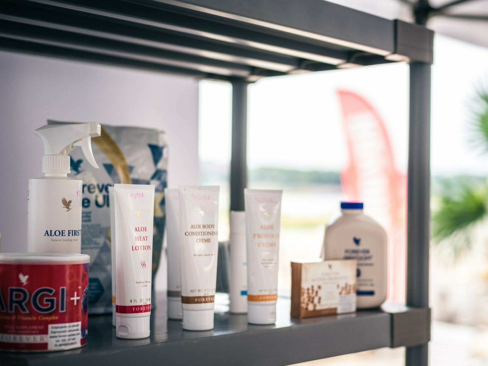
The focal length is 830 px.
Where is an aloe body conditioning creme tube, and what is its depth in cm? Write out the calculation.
Pixel: (198, 254)
Edges: (197, 330), (198, 186)
Apparent span = sqrt((198 - 197)**2 + (330 - 186)**2) = 144 px
Actual span ~ 17.2 cm
Depth = focal length * actual span / apparent span = 830 * 17.2 / 144 = 99.1 cm
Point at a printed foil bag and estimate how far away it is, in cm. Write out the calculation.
Pixel: (115, 169)
Edges: (93, 313), (132, 127)
Apparent span = sqrt((132 - 93)**2 + (313 - 127)**2) = 190 px
Actual span ~ 25.9 cm
Depth = focal length * actual span / apparent span = 830 * 25.9 / 190 = 113.1 cm
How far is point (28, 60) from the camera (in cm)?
124.4
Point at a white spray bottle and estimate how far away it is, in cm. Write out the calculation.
Pixel: (58, 190)
Edges: (48, 252), (69, 123)
Apparent span = sqrt((69 - 48)**2 + (252 - 123)**2) = 131 px
Actual span ~ 14.9 cm
Depth = focal length * actual span / apparent span = 830 * 14.9 / 131 = 94.4 cm
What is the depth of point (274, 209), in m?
1.067
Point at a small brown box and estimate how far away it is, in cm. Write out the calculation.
Pixel: (323, 287)
Edges: (291, 295), (356, 279)
Apparent span = sqrt((356 - 291)**2 + (295 - 279)**2) = 67 px
Actual span ~ 8.9 cm
Depth = focal length * actual span / apparent span = 830 * 8.9 / 67 = 110.3 cm
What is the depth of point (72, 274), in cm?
87.6
